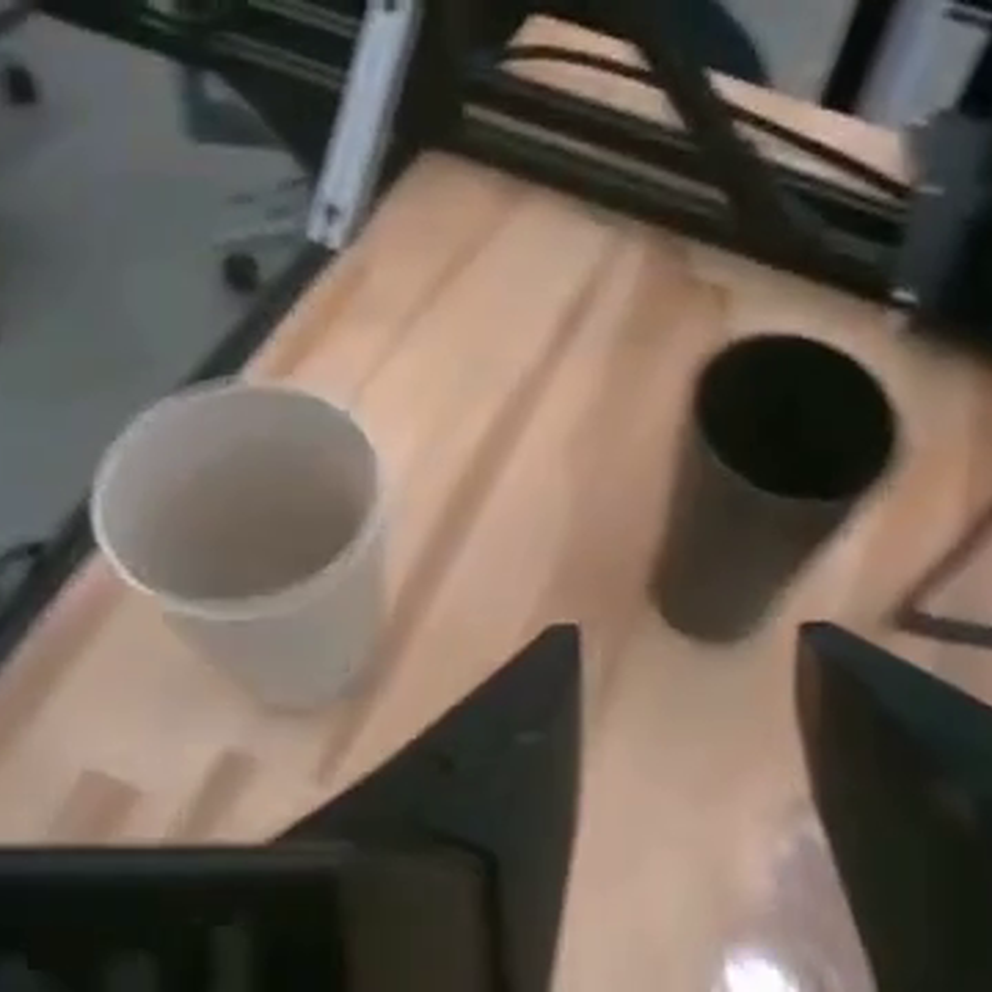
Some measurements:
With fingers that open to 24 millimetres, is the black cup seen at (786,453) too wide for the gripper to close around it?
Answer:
yes
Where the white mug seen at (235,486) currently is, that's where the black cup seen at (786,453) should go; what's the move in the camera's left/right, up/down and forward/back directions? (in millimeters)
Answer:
left: 202 millimetres / down: 13 millimetres / back: 22 millimetres
